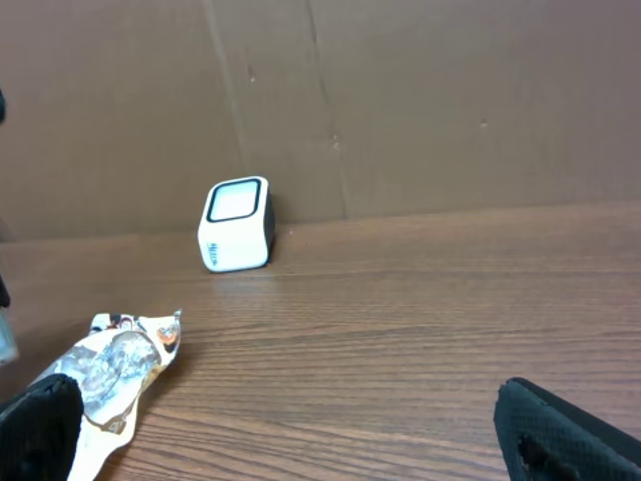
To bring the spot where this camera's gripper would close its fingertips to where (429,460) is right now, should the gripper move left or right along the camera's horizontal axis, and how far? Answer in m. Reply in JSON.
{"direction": "right", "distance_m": 0.077}

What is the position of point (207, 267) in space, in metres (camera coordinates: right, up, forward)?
(-0.151, -0.037, 0.570)

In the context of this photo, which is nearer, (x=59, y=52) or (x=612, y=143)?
(x=612, y=143)

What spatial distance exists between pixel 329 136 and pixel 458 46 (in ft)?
0.647

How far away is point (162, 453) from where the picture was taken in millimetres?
321

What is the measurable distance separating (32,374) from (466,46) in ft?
2.011

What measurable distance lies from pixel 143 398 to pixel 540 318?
0.358 metres

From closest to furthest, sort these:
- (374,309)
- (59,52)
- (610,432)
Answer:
(610,432) < (374,309) < (59,52)

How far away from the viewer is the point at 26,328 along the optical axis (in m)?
0.532

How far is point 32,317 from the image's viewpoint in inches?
21.87

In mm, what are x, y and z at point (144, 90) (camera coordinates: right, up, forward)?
(-275, 235, 657)

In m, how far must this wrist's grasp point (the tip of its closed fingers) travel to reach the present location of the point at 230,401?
0.291

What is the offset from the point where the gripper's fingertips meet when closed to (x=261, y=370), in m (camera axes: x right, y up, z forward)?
(-0.047, -0.082, 0.292)

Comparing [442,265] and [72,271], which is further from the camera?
[72,271]

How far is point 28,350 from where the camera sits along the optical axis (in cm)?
48.4

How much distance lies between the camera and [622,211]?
1.742 ft

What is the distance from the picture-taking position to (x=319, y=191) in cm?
66.0

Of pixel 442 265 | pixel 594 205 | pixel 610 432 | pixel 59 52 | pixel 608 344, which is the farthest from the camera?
pixel 59 52

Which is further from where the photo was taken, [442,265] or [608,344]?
[442,265]

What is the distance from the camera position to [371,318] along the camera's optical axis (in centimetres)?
42.9

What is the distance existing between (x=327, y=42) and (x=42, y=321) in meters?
0.521

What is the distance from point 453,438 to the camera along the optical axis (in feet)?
0.970

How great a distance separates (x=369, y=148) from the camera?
0.610 m

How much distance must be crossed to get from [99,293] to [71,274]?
11.9 centimetres

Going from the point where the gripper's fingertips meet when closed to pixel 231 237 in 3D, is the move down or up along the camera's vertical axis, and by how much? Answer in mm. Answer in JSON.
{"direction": "up", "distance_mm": 39}

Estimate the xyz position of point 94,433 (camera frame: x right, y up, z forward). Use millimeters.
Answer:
(-185, -158, 340)

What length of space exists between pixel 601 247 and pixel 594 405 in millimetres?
228
